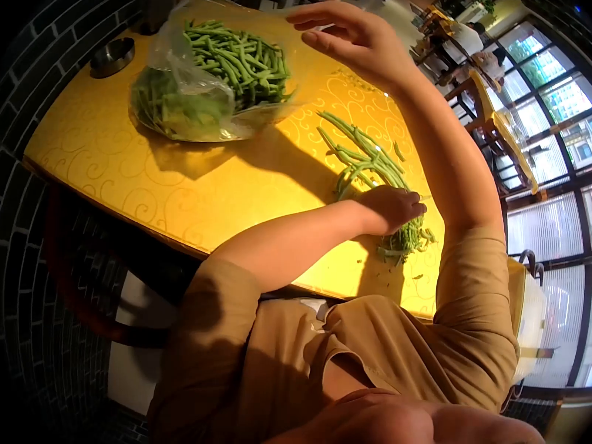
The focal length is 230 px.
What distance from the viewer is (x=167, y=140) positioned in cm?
32.0

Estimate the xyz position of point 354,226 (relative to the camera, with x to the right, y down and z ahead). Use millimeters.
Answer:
(85, 7, 326)

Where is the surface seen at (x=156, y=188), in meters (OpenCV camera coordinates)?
(-0.217, -0.053, 0.303)

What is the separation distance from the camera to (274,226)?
30.0 cm

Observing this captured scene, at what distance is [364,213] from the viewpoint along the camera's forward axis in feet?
1.07

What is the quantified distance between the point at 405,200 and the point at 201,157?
0.33m

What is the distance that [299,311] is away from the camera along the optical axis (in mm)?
284

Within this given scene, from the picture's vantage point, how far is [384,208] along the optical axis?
1.073 feet

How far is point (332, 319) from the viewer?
0.28m

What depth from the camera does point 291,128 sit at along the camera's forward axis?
0.41 metres

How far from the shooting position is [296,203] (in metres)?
0.37

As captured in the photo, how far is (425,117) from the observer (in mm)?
182

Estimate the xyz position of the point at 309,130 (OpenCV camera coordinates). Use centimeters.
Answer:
(2.4, -17.7, 41.3)
